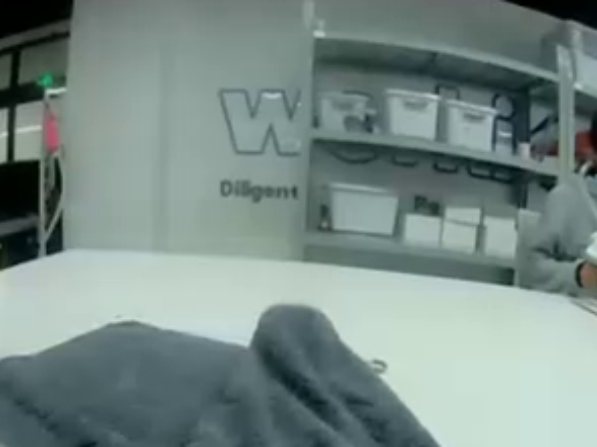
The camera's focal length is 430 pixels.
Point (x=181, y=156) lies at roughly 280.5cm from the camera.
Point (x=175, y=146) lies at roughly 279.8cm from the camera.
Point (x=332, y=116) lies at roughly 230.4cm from the camera.
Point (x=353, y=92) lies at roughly 272.8cm from the camera.
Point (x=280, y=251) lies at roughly 284.8cm from the camera.
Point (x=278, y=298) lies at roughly 80.1cm from the camera.
